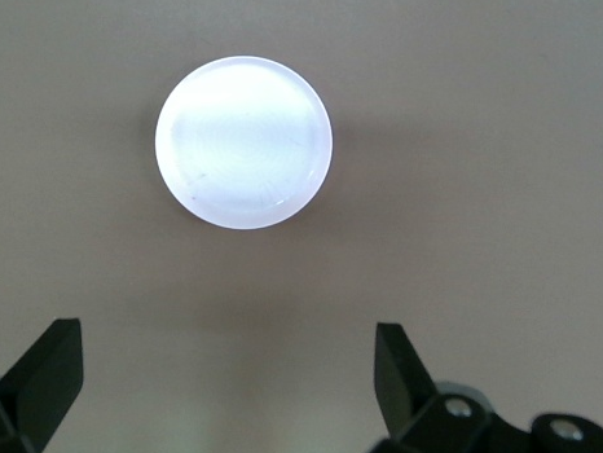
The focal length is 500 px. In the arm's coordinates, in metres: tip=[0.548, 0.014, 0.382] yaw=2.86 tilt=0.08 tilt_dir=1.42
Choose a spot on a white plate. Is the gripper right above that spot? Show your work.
White plate: pixel (243, 130)
Spot straight below the gripper: (248, 139)
Gap right in the picture ≈ -0.005 m
Gap up in the picture ≈ 0.011 m
Picture right, in the arm's axes = (cos(yaw), sin(yaw)) = (cos(2.86), sin(2.86)) = (-0.961, 0.278)
Picture up, in the arm's axes = (-sin(yaw), cos(yaw)) = (-0.278, -0.961)
Move = gap right × picture right + gap up × picture up = -0.005 × (-0.961, 0.278) + 0.011 × (-0.278, -0.961) = (0.002, -0.012) m
Target = tip + move = (0.548, 0.014) + (0.002, -0.012) = (0.550, 0.002) m
Distance to move = √(0.002² + (-0.012)²) = 0.012 m
Lined up (within 0.02 m)? 0.012 < 0.02, so yes
